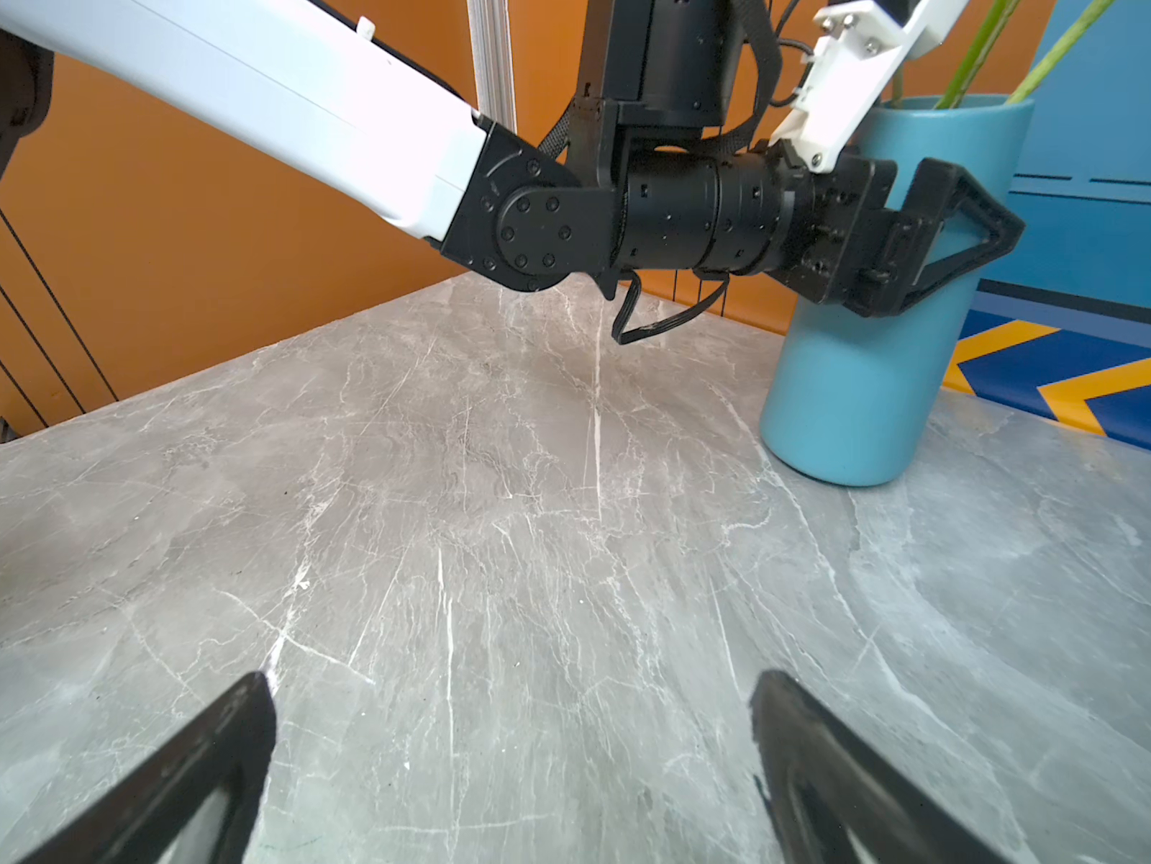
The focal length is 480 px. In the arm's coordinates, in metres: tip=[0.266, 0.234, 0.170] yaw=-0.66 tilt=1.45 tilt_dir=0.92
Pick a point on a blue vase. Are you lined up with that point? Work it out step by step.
Blue vase: pixel (846, 388)
Spot straight below the gripper: below the image
Error right in the image ≈ 0.211 m
Error up in the image ≈ 0.214 m
Image right, in the arm's axes = (cos(yaw), sin(yaw)) = (cos(-0.66), sin(-0.66)) = (0.790, -0.613)
Image up, in the arm's axes = (-sin(yaw), cos(yaw)) = (0.613, 0.790)
Move = error right × image right + error up × image up = 0.211 × (0.790, -0.613) + 0.214 × (0.613, 0.790) = (0.298, 0.040) m
Target = tip + move = (0.266, 0.234) + (0.298, 0.040) = (0.564, 0.274) m
Length of the move = √(0.298² + 0.040²) = 0.301 m
Lined up (within 0.02 m)? 0.301 ≥ 0.02, so no
